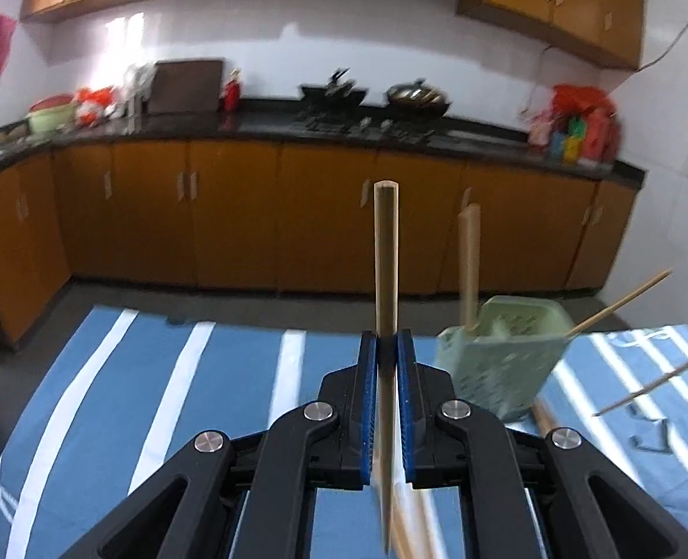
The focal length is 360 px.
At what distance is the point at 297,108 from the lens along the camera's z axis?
5.580 ft

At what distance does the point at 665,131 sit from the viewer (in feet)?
3.948

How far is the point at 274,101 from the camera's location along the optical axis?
1667 mm

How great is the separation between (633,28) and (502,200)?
1.468 m

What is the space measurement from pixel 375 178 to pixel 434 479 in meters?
1.383

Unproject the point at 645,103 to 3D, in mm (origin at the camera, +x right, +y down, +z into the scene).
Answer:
(1719, -1001, 1306)

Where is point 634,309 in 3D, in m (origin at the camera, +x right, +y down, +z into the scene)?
(1.658, 0.214, 1.550)

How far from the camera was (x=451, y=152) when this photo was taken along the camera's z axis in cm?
133.2

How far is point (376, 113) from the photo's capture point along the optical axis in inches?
62.74

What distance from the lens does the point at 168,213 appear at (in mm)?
1365

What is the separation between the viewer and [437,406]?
0.262ft

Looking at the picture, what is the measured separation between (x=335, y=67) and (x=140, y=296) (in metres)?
1.504

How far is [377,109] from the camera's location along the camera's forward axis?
5.360ft

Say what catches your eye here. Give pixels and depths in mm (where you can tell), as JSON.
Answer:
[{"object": "upright chopstick", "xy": [387, 270]}, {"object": "green holder", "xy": [504, 362], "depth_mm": 309}]

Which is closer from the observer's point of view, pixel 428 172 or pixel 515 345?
pixel 515 345

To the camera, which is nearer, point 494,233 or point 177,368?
point 177,368

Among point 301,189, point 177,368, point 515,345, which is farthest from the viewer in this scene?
point 301,189

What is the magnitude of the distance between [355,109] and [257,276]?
0.881 metres
